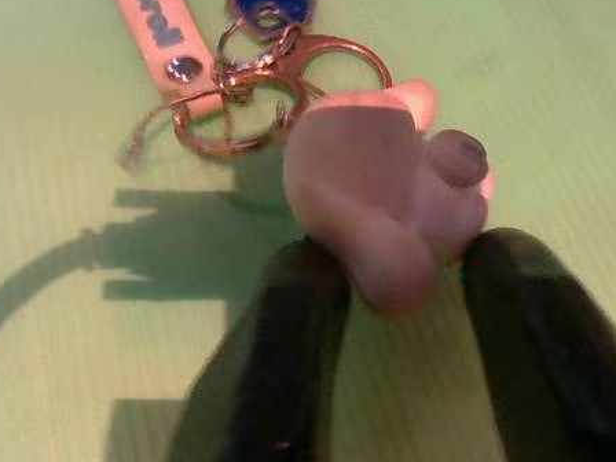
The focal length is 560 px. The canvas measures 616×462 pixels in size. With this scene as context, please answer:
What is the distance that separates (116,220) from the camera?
0.418 feet

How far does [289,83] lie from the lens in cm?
13.3

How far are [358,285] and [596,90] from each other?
95 millimetres

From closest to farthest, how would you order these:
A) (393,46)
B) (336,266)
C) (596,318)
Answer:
1. (596,318)
2. (336,266)
3. (393,46)

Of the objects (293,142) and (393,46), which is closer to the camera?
(293,142)

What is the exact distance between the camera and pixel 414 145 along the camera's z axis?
0.10m

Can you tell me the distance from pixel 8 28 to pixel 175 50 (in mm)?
50

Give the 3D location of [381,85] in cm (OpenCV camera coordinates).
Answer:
(1.8, -3.5, 13.5)

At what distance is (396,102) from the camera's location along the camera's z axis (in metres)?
0.11

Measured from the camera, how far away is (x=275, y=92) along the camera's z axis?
135 millimetres

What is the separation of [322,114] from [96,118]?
0.06m

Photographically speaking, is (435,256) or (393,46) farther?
(393,46)

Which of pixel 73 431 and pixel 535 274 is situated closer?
pixel 535 274

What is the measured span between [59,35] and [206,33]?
38 mm

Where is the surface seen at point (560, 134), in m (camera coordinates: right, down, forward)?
(0.064, -0.024, 0.136)

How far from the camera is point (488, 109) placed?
13.8 centimetres

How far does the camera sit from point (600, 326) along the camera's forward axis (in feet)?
0.23

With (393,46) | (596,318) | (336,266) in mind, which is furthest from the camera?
(393,46)

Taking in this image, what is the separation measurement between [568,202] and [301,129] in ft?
0.23

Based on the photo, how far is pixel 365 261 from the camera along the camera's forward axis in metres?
0.09

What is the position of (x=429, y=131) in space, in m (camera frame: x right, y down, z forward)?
(0.029, -0.024, 0.133)

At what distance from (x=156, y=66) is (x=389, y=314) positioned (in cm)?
8.0

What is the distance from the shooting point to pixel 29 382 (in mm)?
116
